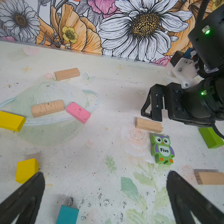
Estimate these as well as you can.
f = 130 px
[request] If we only count the gripper's forward direction, how far is the lime-green bar at (210, 137) from the fingertips? Roughly is fine.
[reply] 226 mm
[request] I need to know which of the yellow cube at (26, 170) and the yellow bar at (7, 120) is closer to the gripper fingertips.
[reply] the yellow cube
[request] Where is the teal block at (67, 214) relative to my fingertips, in my own frame? Roughly is fine.
[reply] left 61 mm, down 146 mm and forward 48 mm
[request] Project the fingertip-to-pink bar at (78, 112) vector onto the approach axis: how long is it? Roughly is fine.
[reply] 230 mm
[request] right shift needed to reach the lime-green bar at (210, 137)? (Y/N)
[reply] Y
[request] Tell me which way, left or right, the TCP should go for the pink bar at (78, 112).
[reply] left
